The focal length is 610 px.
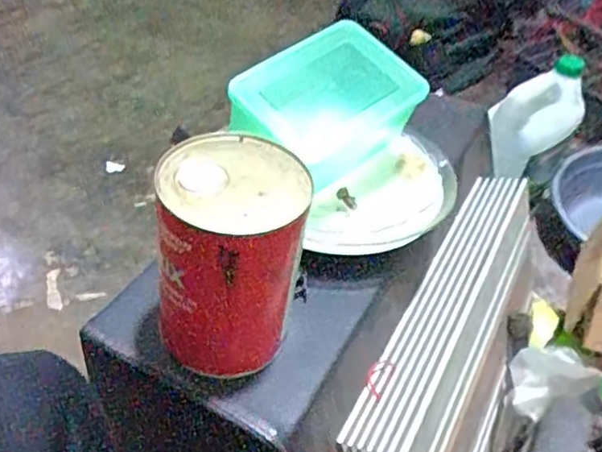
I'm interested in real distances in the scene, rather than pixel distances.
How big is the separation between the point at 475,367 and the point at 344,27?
13.38 inches

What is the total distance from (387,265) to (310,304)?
80 millimetres

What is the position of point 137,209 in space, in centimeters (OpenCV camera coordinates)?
(-30.4, -3.1, 110.3)

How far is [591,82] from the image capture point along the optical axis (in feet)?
4.895

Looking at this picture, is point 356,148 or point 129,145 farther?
point 129,145

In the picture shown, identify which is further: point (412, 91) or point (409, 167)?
point (409, 167)

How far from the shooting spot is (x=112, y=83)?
139.4cm

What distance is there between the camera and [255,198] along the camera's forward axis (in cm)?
37.3

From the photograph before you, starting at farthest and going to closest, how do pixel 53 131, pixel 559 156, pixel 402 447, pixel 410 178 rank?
pixel 53 131 → pixel 559 156 → pixel 410 178 → pixel 402 447

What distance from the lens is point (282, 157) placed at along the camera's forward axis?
40.1 centimetres

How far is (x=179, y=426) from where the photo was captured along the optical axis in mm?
418

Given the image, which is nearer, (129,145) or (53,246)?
(53,246)

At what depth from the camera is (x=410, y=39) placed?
56.60 inches

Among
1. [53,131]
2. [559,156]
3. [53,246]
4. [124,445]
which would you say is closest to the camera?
[124,445]

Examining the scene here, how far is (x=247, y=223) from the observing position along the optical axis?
35.8 cm

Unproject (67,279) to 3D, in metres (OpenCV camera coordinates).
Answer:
(-0.399, 0.092, 0.999)

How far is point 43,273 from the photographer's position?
0.996 meters

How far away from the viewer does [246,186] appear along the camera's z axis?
0.381 meters

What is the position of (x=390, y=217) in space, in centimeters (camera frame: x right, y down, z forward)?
(7.6, -0.7, 54.0)

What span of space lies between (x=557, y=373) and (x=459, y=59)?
1.044 meters

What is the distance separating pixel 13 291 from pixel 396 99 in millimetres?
737

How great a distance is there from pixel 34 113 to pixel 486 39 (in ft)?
3.529

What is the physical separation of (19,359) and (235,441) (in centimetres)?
16.0
